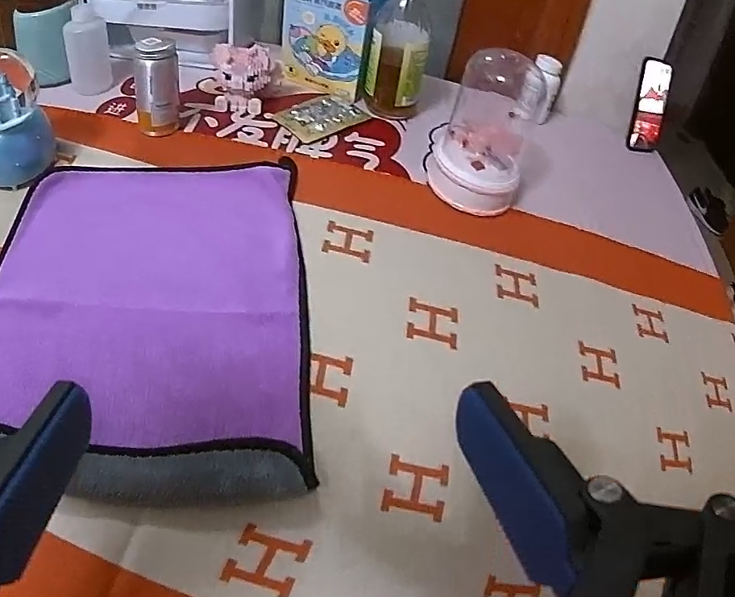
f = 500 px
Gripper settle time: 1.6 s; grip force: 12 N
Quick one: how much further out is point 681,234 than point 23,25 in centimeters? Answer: 13.2
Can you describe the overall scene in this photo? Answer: A table is covered with a beige and orange cloth patterned with H shapes, and a purple cloth with black edging lies on the left. Along the back are various items, including a can, a pink blocky figure, a box with a yellow duck on it and a bottle of amber liquid. Two blue-padded gripper fingers reach in from the bottom of the view.
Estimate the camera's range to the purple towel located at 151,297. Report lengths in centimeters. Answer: 38.8
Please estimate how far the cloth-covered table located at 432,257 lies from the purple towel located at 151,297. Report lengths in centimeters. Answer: 26.8
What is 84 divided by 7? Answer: 12
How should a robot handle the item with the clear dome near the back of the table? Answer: Grip it gently by its base and keep it upright so the clear dome isn't knocked or cracked.
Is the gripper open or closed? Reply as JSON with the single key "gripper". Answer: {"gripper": "open"}
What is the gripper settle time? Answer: 1.6 s
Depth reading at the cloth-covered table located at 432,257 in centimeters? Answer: 48.7
